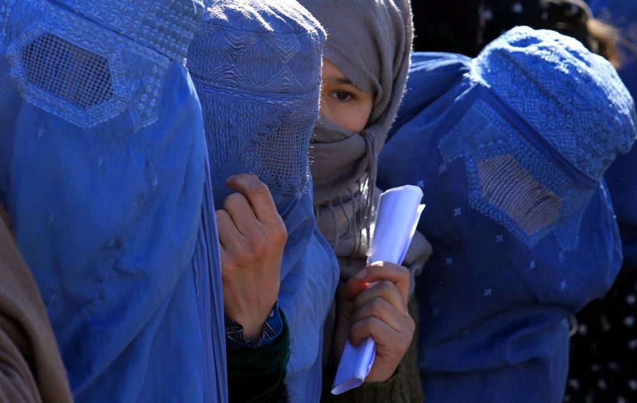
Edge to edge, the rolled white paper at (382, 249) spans 0.05m.
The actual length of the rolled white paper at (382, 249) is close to 0.30m.
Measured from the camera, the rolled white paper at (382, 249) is 1.92m away.
